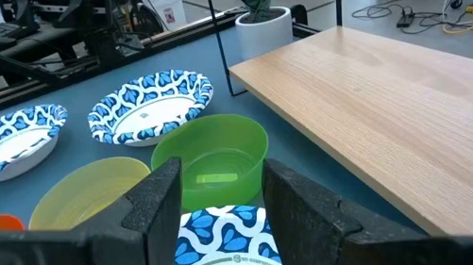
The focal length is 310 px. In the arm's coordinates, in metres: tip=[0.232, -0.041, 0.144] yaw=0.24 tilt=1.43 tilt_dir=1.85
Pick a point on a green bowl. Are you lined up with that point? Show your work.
Green bowl: at (219, 143)
Going straight down, the gripper lands: below the picture
Gap right in the picture: about -0.014 m
Gap up in the picture: about 0.209 m
Picture right, in the arm's axes = (cos(yaw), sin(yaw)) = (cos(0.24), sin(0.24)) = (0.971, 0.238)
Picture up, in the arm's axes = (-sin(yaw), cos(yaw)) = (-0.238, 0.971)
Move = gap right * picture right + gap up * picture up = -0.014 * (0.971, 0.238) + 0.209 * (-0.238, 0.971) = (-0.063, 0.200) m
Target = tip + move = (0.232, -0.041) + (-0.063, 0.200) = (0.169, 0.159) m
Distance to move = sqrt((-0.063)^2 + 0.200^2) = 0.210 m
Lined up (within 0.02 m)? 0.210 >= 0.02, so no
